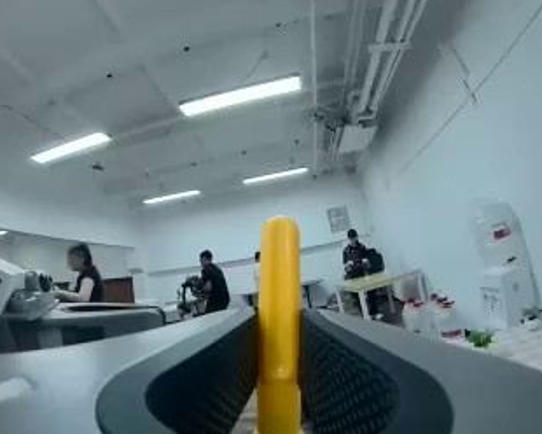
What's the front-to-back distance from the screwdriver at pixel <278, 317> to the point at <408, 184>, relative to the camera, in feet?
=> 10.0 ft
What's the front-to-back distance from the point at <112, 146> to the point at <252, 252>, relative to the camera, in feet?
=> 6.2 ft
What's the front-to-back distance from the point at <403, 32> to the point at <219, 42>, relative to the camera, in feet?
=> 2.5 ft
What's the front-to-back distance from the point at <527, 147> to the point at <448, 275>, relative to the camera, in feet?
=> 4.5 ft
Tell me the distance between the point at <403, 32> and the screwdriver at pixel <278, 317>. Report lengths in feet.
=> 7.5 ft
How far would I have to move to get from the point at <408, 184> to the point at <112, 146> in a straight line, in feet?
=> 14.0 ft
